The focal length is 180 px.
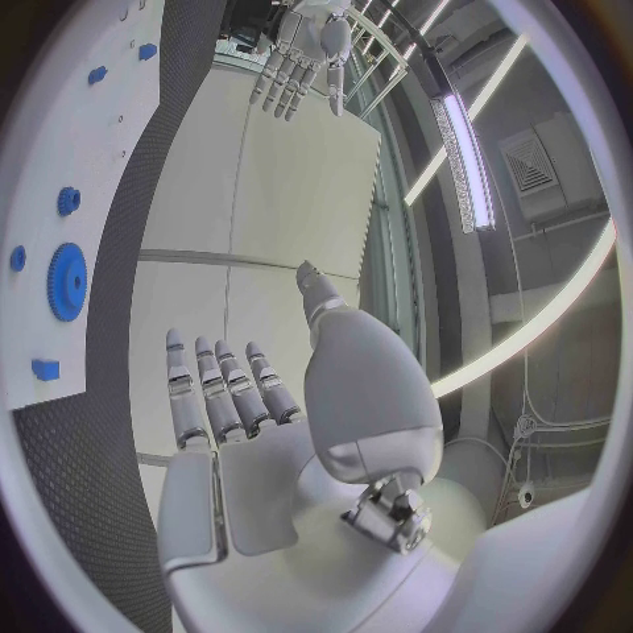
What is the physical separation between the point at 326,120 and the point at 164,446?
1.832 m

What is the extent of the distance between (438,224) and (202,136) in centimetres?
238.8

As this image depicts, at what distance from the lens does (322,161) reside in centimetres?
101.1

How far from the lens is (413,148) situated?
5.818 ft

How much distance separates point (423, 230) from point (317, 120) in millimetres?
1648

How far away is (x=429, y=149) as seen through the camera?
5.267 ft

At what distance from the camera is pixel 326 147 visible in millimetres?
976

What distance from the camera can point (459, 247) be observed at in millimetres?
1549

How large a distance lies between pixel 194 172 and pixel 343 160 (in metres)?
0.943

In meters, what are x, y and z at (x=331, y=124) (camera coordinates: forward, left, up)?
(0.902, -0.133, 0.995)

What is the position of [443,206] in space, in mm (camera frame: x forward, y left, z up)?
(1633, -1581, 1049)

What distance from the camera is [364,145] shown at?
102.3 centimetres

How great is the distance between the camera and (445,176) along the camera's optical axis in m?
1.533

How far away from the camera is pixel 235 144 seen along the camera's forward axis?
822 mm

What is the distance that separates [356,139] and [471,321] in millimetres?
1799

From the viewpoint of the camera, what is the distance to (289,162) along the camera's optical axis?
959 millimetres

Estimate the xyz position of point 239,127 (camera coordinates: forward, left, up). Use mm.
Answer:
(797, 434, 915)

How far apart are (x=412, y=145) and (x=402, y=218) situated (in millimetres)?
912
